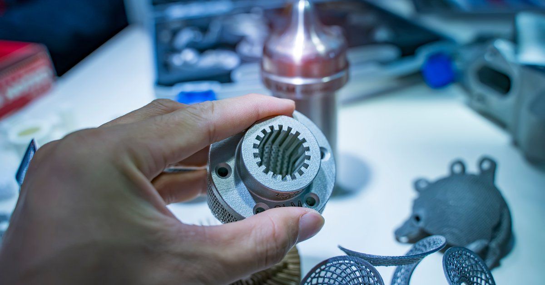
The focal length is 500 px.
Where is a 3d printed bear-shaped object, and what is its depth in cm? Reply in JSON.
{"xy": [463, 212], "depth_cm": 32.4}
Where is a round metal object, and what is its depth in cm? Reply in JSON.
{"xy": [270, 169], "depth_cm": 28.5}
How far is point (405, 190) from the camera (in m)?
0.392
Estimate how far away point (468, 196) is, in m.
0.330
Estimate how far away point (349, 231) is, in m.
0.349
